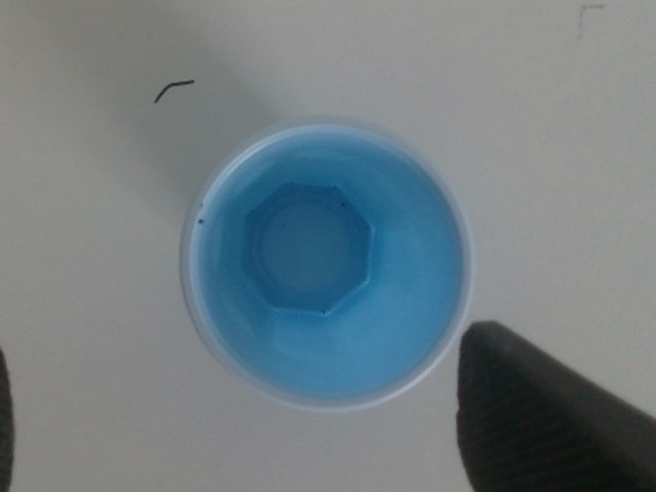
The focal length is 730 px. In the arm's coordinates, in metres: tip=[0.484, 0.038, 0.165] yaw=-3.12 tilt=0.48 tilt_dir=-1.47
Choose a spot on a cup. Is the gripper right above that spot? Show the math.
Cup: pixel (327, 265)
Spot straight below the gripper: (250, 344)
Error right in the picture ~ 0.026 m
Error up in the picture ~ 0.017 m
Picture right, in the arm's axes = (cos(yaw), sin(yaw)) = (cos(-3.12), sin(-3.12)) = (-1.000, -0.022)
Picture up, in the arm's axes = (-sin(yaw), cos(yaw)) = (0.022, -1.000)
Move = error right * picture right + error up * picture up = 0.026 * (-1.000, -0.022) + 0.017 * (0.022, -1.000) = (-0.026, -0.018) m
Target = tip + move = (0.484, 0.038) + (-0.026, -0.018) = (0.458, 0.020) m
Length of the move = sqrt((-0.026)**2 + (-0.018)**2) = 0.032 m
Lined up (within 0.02 m)? 0.032 >= 0.02, so no
